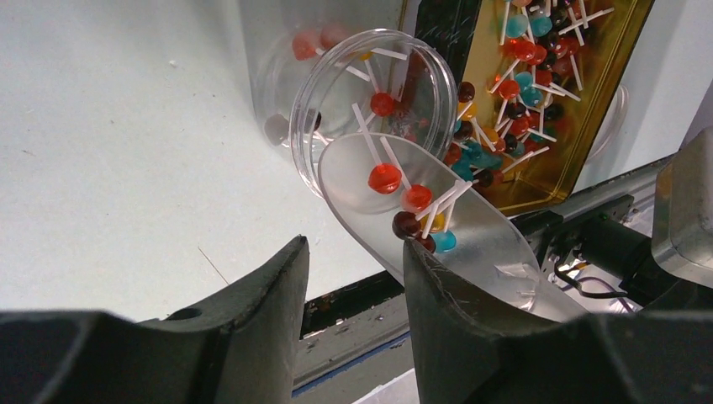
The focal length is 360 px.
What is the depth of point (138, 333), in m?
0.040
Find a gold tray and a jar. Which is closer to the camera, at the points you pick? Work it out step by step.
Gold tray: pixel (541, 187), depth ≈ 32.5 cm
Jar: pixel (372, 62), depth ≈ 20.0 cm
Depths: 20.0 < 32.5
Closer to the camera: jar
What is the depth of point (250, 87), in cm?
18.2
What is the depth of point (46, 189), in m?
0.156
